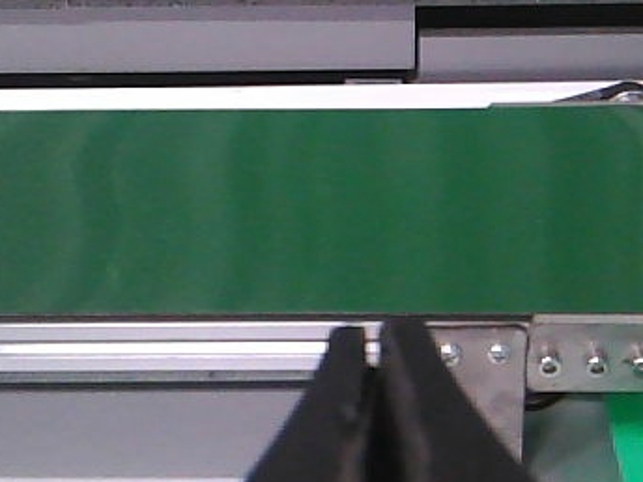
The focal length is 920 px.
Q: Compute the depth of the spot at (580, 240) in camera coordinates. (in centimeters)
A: 32.6 centimeters
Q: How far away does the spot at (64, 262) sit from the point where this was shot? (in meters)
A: 0.332 meters
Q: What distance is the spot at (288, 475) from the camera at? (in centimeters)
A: 8.2 centimeters
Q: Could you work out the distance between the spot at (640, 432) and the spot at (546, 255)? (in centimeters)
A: 6.4 centimeters
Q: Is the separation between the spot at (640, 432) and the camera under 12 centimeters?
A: No
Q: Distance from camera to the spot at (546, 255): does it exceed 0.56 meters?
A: No
